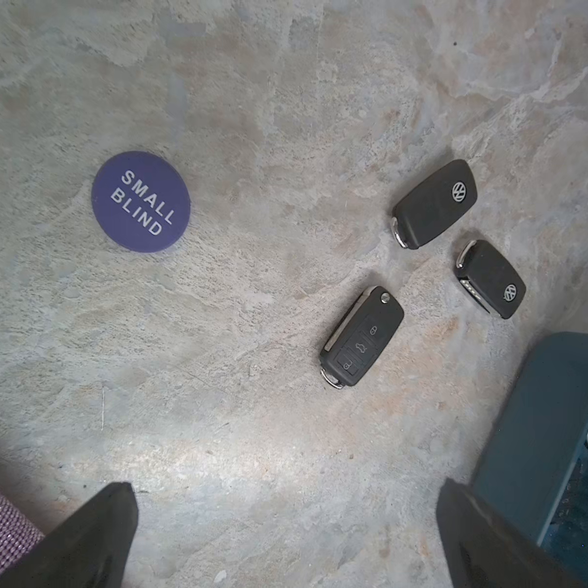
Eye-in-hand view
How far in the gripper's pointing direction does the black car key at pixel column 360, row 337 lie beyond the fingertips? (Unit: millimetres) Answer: 116 mm ahead.
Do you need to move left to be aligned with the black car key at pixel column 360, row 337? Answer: Nope
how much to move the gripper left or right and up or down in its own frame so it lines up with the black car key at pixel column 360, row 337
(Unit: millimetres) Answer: Move the gripper 46 mm to the right and 23 mm down.
